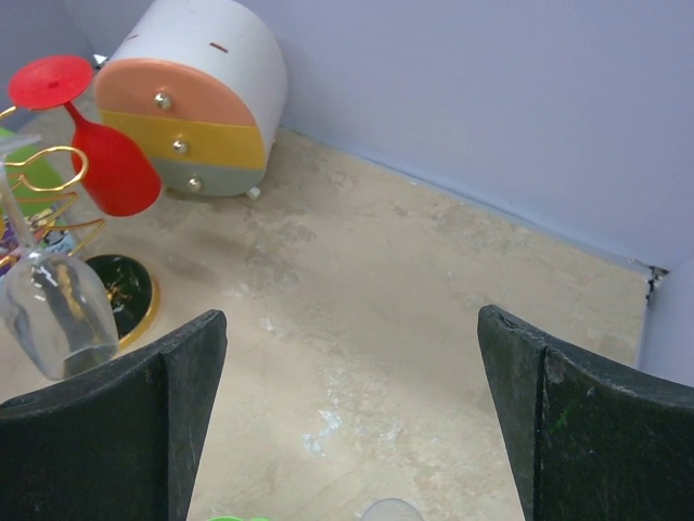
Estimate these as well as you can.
Point [675, 181] is how far from the camera?
Answer: 57.3 cm
the depth at point [76, 65]?
Answer: 40.8 cm
How much distance separates the camera from point [34, 55]?
Answer: 81.0 cm
Please report the distance between the lens and point [487, 191].
Answer: 72.9 cm
Can you measure point [34, 55] to point [675, 181]?
Answer: 111.8 cm
Who is nearer to the camera, point [368, 271] or point [217, 79]?
Answer: point [217, 79]
what depth is point [403, 135] at
Answer: 71.7 cm
Straight-line distance, point [368, 271] to point [487, 191]?
Answer: 25.8 cm
